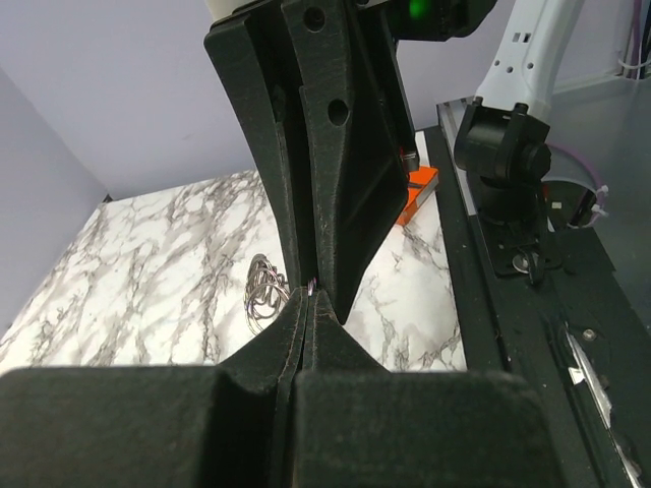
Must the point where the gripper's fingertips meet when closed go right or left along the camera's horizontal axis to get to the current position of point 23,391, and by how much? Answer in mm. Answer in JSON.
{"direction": "left", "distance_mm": 19}

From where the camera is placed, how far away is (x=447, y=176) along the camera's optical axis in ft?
1.954

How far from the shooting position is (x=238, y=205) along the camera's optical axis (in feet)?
2.310

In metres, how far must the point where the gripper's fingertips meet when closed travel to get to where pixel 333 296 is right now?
0.008

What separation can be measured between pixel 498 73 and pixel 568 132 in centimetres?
25.5

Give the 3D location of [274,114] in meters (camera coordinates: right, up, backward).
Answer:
(-0.022, 0.054, -0.160)

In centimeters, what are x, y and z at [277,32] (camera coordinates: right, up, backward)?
(-2.0, 8.6, -15.7)

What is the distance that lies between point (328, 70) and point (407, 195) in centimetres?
7.7

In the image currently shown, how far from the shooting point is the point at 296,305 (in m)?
0.125

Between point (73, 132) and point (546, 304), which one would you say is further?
point (73, 132)

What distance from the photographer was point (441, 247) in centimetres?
50.0

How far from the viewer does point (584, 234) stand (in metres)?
0.446

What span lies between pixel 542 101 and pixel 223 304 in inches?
17.49

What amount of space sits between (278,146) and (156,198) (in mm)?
736

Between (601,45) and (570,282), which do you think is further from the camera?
(601,45)

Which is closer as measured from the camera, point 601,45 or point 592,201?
point 592,201

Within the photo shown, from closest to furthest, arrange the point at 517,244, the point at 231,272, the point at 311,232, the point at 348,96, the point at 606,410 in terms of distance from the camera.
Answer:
the point at 348,96 < the point at 311,232 < the point at 606,410 < the point at 517,244 < the point at 231,272

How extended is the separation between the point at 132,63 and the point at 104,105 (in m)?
0.118

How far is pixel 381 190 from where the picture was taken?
18.3 centimetres

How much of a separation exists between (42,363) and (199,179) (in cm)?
45.6

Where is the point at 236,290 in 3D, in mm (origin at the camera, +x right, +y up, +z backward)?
(-128, -58, -557)

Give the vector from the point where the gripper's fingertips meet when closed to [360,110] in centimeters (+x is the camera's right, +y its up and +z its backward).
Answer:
(1.9, 7.5, -1.1)

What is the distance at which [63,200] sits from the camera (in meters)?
0.805

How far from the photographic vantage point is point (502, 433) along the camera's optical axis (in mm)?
30

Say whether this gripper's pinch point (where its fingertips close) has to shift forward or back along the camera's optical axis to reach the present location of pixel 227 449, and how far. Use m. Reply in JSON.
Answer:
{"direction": "back", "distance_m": 0.107}

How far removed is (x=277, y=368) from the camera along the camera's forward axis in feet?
0.255

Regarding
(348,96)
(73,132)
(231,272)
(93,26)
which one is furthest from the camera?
(73,132)
